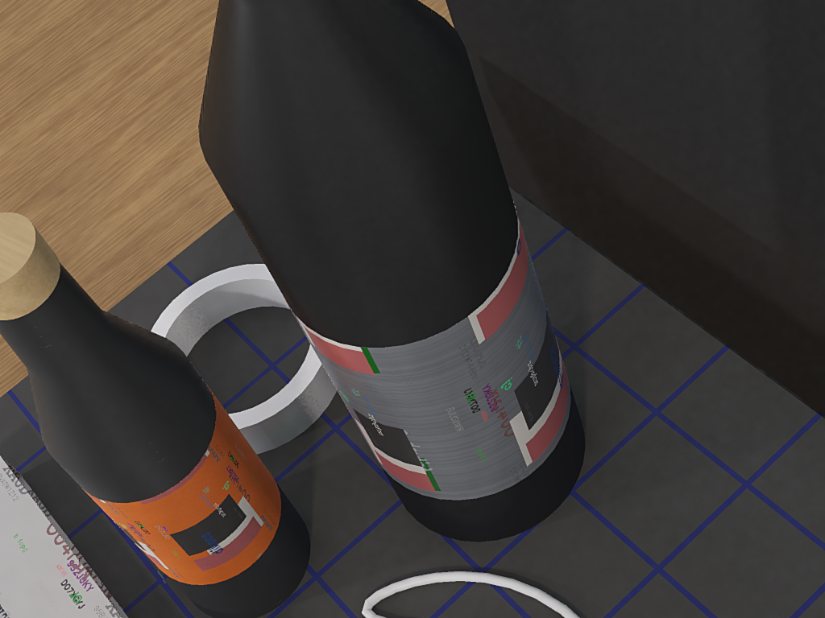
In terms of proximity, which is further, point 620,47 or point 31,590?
point 620,47

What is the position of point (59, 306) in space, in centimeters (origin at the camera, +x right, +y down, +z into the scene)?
(-11.3, -0.1, 44.6)

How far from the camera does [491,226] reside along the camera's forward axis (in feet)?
1.489

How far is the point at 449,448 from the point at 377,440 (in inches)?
1.24

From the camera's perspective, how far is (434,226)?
42.9 cm

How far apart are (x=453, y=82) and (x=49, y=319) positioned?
150 millimetres

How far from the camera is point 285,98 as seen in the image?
1.291ft

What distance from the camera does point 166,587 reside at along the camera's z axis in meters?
0.619

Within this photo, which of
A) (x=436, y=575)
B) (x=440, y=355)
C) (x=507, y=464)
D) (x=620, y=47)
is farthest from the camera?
(x=620, y=47)

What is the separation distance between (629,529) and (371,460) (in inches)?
4.80

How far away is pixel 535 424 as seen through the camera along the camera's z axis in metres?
0.540

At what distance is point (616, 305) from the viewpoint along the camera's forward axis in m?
0.643

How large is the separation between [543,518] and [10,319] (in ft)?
0.826

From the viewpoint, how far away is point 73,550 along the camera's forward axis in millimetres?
641

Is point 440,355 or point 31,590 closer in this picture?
point 440,355

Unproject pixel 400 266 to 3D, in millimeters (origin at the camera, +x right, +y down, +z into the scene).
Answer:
(-4, -13, 435)

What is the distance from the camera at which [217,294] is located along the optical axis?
2.239 feet

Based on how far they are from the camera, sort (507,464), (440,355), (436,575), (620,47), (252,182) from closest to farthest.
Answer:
1. (252,182)
2. (440,355)
3. (507,464)
4. (436,575)
5. (620,47)

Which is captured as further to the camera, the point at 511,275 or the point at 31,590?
the point at 31,590

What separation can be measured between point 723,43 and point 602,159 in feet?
0.593

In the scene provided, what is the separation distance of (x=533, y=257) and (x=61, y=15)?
4.432ft

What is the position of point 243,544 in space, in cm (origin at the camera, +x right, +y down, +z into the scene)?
(-6.7, 9.4, 55.6)

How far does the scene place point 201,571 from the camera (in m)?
0.558
